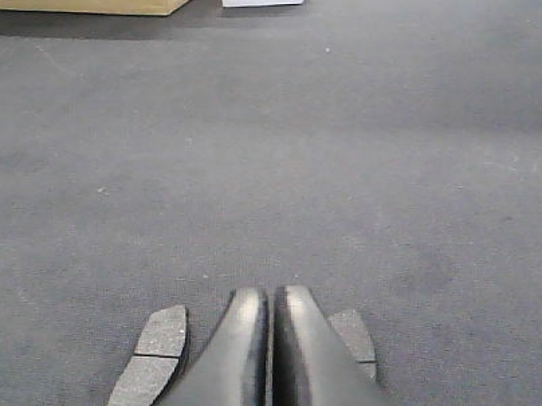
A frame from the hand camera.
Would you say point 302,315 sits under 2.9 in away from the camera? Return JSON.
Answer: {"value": false}
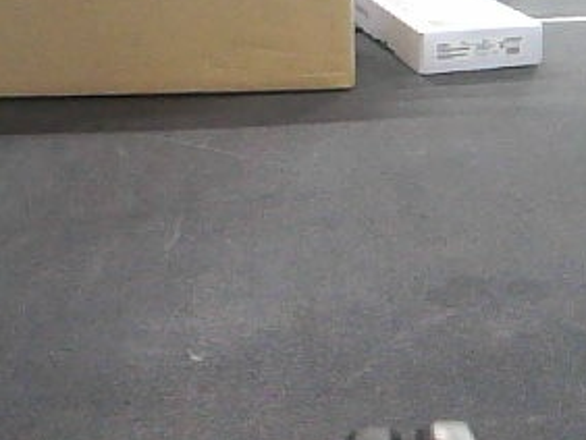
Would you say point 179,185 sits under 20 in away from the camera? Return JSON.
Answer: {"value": false}
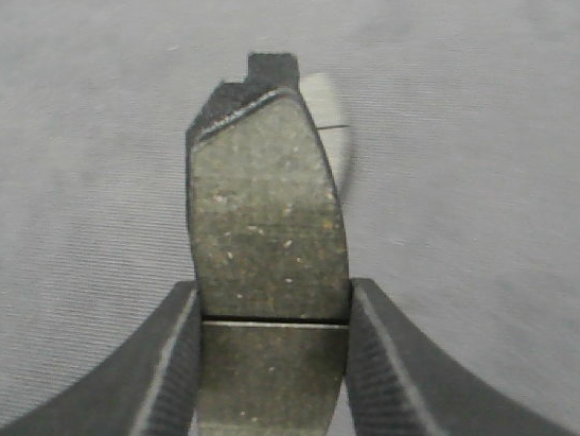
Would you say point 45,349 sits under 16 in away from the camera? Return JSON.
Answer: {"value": true}
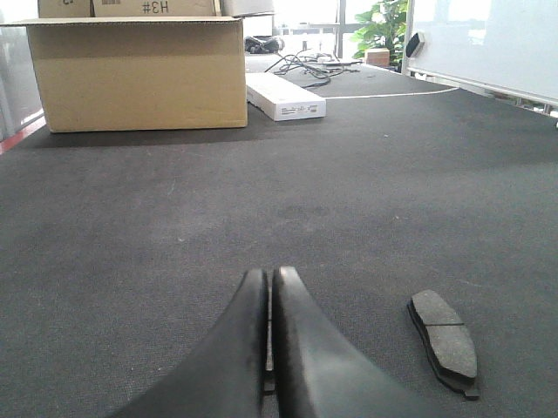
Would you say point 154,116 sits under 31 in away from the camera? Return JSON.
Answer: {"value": false}
